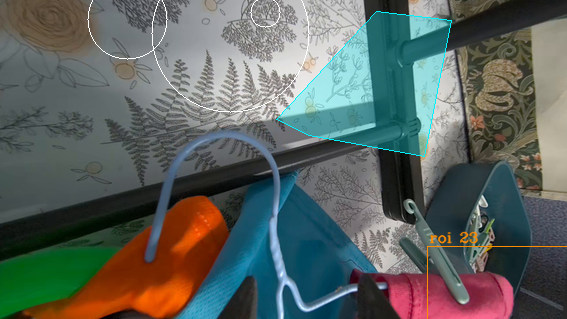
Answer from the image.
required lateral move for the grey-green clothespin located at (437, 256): Right.
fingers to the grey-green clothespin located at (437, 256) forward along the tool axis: 63 mm.
